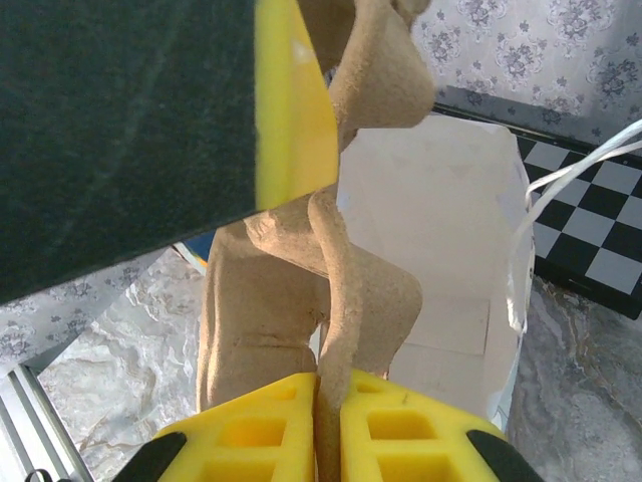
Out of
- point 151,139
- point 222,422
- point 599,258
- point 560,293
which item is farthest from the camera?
point 560,293

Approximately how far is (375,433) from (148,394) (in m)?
0.522

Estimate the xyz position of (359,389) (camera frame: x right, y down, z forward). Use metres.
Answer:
(0.008, 0.030, 0.080)

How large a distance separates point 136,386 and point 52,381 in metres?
0.147

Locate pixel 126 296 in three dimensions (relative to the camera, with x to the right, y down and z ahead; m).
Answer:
(-0.306, 0.087, 0.610)

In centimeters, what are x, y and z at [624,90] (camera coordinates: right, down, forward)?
(36.2, -18.1, 46.5)

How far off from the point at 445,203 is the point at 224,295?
0.236m

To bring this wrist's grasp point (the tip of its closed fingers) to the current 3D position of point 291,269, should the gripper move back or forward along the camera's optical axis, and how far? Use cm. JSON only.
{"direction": "forward", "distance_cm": 5.9}

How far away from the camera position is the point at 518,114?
58.4cm

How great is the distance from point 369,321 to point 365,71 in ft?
0.185

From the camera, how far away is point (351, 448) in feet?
0.195

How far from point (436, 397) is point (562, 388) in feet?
0.402

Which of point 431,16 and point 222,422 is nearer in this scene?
point 222,422

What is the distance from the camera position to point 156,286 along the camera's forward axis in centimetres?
60.4

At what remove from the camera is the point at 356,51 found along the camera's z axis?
0.082 m

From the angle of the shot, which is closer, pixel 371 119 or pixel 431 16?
pixel 371 119

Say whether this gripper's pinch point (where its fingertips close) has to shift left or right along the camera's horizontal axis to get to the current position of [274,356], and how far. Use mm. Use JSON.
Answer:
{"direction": "left", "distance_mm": 20}

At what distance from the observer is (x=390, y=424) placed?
7.1 centimetres

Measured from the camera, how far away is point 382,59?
0.283 feet

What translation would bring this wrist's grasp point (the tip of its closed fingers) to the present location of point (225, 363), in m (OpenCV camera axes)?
(-0.038, 0.011, 0.055)

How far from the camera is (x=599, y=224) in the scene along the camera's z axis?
0.427 m

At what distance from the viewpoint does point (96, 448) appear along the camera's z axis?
48.3 centimetres

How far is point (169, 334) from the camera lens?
0.548m

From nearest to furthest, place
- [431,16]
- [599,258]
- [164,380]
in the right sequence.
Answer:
1. [599,258]
2. [164,380]
3. [431,16]

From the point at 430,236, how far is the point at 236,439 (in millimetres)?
336

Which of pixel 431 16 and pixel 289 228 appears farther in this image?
pixel 431 16

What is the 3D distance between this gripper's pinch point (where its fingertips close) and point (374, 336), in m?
0.017
